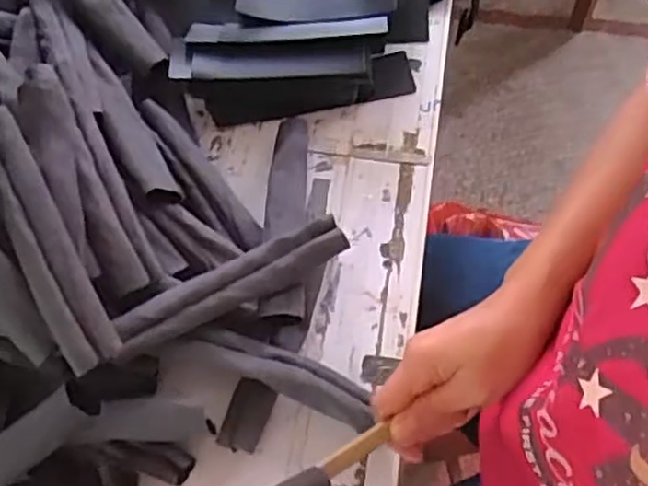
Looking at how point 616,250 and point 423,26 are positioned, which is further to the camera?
point 423,26

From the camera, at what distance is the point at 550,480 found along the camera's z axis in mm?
366

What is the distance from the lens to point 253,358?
1.667 feet

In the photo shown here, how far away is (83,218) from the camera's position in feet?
1.628

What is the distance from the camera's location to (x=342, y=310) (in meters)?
0.561

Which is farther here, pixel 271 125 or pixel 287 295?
pixel 271 125

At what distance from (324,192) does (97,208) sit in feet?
0.643

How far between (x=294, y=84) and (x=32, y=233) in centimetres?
25.8

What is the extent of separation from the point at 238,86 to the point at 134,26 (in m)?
0.105

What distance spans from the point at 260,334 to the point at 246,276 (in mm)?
47

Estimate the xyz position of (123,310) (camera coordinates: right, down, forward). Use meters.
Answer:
(-0.144, 0.048, 0.503)

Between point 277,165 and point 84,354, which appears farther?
point 277,165

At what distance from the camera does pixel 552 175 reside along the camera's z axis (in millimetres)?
1448

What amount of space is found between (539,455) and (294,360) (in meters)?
0.198

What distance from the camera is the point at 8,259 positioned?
18.17 inches

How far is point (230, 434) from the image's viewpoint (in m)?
0.509

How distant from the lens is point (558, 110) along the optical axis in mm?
1507

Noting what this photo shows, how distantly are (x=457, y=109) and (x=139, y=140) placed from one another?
107.3 cm

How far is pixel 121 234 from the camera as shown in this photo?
1.671 feet

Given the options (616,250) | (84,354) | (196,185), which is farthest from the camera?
(196,185)

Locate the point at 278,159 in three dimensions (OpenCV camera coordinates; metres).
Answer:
(-0.039, -0.072, 0.591)

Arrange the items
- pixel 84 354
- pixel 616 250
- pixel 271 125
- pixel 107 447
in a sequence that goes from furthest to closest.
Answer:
pixel 271 125, pixel 107 447, pixel 84 354, pixel 616 250

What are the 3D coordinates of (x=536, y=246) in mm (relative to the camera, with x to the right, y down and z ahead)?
(136, 2, 445)
